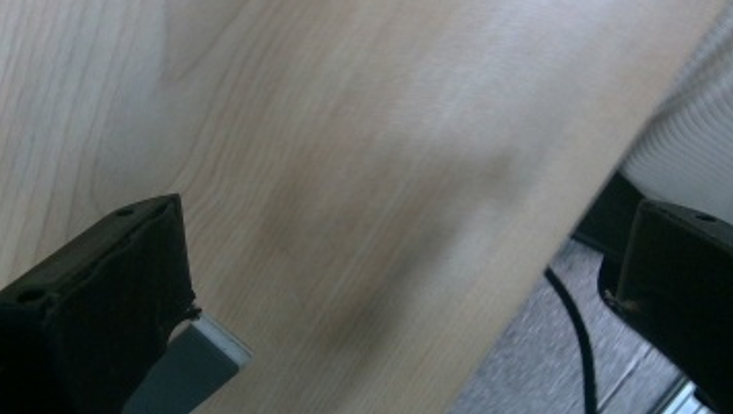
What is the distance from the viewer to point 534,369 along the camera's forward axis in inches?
32.86

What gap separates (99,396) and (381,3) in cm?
10.4

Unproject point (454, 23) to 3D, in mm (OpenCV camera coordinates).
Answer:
(23, -49, 117)

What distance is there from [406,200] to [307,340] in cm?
5.1

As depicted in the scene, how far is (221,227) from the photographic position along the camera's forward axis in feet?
0.41

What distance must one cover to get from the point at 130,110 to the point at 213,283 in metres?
0.05

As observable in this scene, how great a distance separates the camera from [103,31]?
109 mm

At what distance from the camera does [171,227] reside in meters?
0.09

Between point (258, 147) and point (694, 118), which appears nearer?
point (258, 147)

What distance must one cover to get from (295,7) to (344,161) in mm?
42

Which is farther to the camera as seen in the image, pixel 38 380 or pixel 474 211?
pixel 474 211

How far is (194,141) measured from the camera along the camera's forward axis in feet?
0.39

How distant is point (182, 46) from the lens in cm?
11.1

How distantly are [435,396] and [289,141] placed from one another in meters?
0.09

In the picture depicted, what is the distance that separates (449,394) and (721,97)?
0.17m

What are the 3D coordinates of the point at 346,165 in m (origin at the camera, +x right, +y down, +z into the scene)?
(-0.005, -0.011, 0.123)

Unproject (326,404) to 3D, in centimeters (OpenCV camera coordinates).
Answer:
(-1.3, 6.2, 14.0)

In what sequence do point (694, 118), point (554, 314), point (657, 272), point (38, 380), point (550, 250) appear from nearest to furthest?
point (38, 380) < point (657, 272) < point (550, 250) < point (694, 118) < point (554, 314)

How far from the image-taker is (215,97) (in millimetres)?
115

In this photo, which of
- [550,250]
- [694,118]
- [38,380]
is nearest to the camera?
[38,380]

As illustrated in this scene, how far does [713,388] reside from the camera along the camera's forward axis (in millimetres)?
73

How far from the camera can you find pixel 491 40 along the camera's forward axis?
0.391 feet

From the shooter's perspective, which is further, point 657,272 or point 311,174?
point 311,174
